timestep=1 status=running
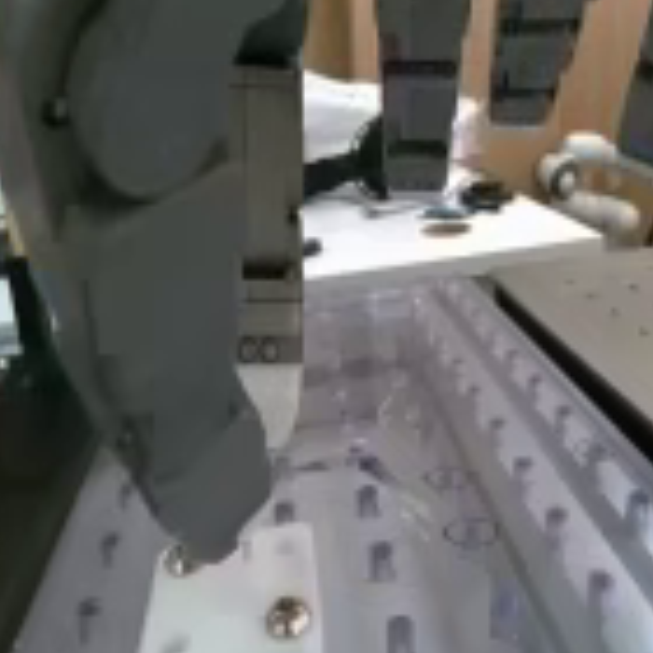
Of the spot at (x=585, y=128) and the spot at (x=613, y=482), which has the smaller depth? the spot at (x=613, y=482)
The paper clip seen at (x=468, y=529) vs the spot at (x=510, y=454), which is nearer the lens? the paper clip seen at (x=468, y=529)
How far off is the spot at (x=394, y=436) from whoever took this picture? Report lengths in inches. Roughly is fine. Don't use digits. nine inches
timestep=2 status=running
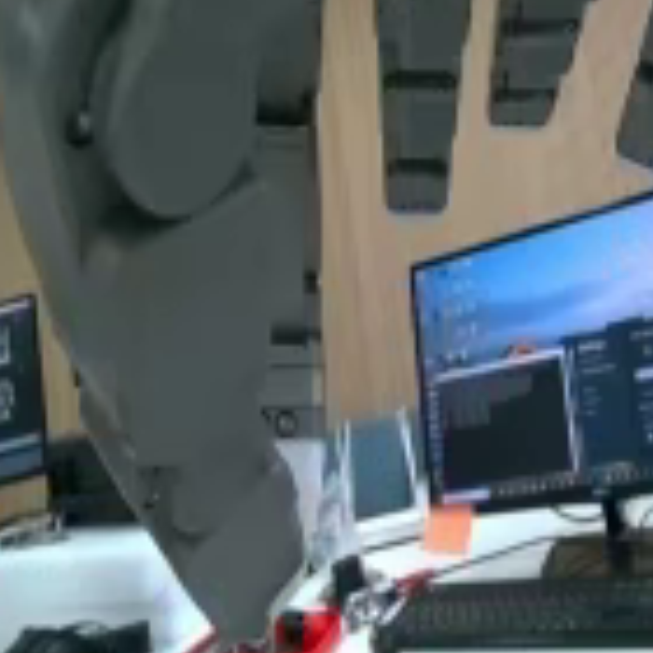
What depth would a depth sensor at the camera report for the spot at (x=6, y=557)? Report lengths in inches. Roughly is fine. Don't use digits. forty-six inches
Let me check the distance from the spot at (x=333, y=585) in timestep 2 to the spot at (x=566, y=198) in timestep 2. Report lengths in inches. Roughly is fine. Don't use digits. seventy-five inches
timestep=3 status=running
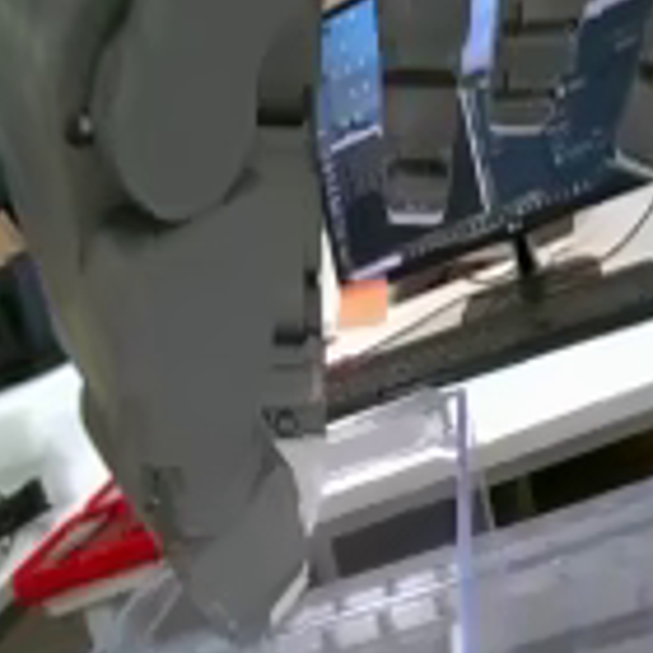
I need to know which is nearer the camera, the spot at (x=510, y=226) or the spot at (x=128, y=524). the spot at (x=128, y=524)
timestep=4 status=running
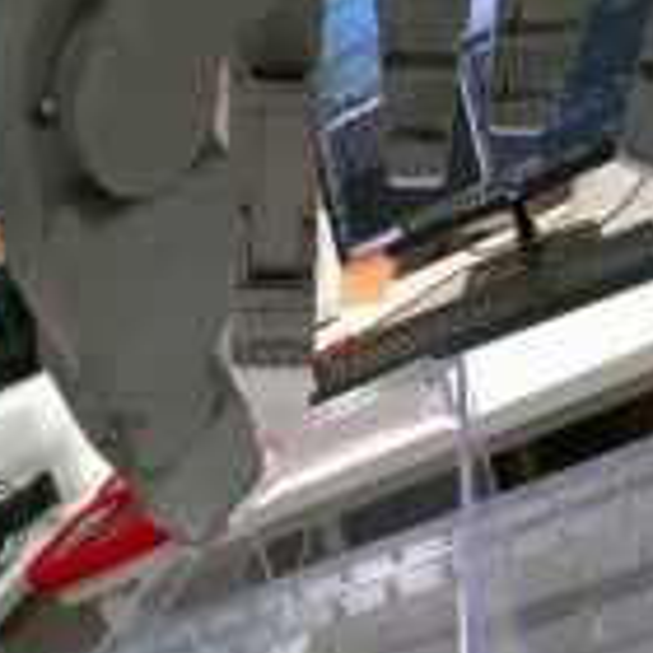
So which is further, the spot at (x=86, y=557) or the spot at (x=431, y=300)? the spot at (x=431, y=300)
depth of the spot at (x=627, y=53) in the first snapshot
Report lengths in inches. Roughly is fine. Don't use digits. one hundred three inches
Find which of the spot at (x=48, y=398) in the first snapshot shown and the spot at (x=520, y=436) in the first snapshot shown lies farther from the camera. the spot at (x=48, y=398) in the first snapshot shown
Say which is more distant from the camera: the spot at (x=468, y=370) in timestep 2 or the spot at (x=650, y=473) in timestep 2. the spot at (x=468, y=370) in timestep 2
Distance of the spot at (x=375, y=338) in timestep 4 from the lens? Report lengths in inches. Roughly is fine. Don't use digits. thirty-five inches
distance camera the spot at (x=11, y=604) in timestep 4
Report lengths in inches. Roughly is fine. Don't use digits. twenty-eight inches
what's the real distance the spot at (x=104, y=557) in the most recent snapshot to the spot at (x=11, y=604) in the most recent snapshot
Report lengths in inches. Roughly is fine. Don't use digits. seven inches
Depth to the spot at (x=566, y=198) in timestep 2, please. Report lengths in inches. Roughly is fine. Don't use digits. ninety-nine inches
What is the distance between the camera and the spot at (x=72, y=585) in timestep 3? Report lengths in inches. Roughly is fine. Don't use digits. twenty-five inches
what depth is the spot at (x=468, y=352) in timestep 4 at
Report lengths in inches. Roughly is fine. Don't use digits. twenty-eight inches
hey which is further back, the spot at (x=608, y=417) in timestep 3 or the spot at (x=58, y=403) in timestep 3 the spot at (x=58, y=403) in timestep 3
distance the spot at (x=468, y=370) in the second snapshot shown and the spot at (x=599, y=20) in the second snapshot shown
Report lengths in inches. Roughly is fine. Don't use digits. seventy-seven inches
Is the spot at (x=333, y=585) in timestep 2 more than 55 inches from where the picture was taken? no
